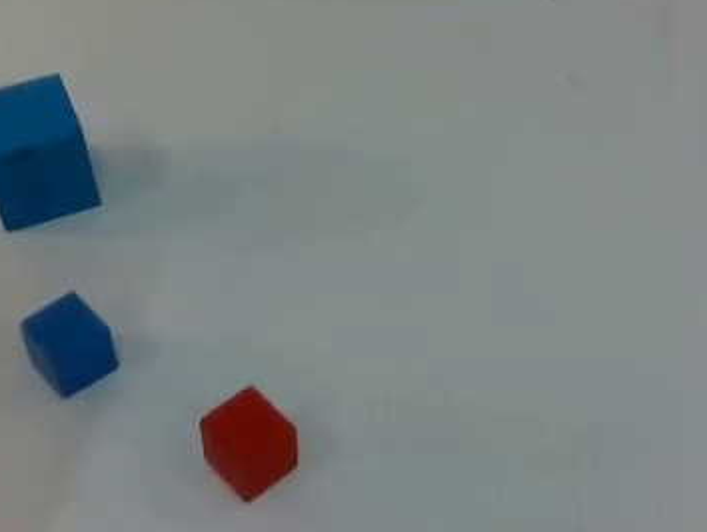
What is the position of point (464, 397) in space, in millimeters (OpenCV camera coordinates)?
(49, 57, 531)

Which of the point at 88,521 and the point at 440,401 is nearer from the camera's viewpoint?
the point at 88,521

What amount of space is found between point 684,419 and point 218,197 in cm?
25.6

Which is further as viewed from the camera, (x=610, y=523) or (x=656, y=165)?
(x=656, y=165)

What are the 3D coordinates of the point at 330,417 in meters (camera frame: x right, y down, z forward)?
(-0.010, 0.066, 0.526)

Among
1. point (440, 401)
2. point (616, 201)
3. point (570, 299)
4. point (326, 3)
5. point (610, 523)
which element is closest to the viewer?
point (610, 523)

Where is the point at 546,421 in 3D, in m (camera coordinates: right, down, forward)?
(0.083, 0.067, 0.521)

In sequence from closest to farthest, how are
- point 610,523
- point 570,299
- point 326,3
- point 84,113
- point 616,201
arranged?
1. point 610,523
2. point 570,299
3. point 616,201
4. point 84,113
5. point 326,3

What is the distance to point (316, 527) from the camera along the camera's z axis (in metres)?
0.488

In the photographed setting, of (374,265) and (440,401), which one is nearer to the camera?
(440,401)

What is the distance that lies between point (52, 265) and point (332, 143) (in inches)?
6.35

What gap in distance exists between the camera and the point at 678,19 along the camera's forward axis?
716 millimetres

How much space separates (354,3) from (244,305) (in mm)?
247

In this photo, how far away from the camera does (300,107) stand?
26.57 inches

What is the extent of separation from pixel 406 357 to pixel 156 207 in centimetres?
16.2

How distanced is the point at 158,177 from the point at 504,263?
188 millimetres

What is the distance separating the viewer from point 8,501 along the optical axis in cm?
50.3

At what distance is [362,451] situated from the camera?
1.683 ft

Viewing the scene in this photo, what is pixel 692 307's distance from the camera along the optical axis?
56.3 cm

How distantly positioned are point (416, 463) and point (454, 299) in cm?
9.5

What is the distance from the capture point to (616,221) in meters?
0.604

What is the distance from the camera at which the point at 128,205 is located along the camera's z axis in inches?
24.58

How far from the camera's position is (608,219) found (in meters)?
0.605
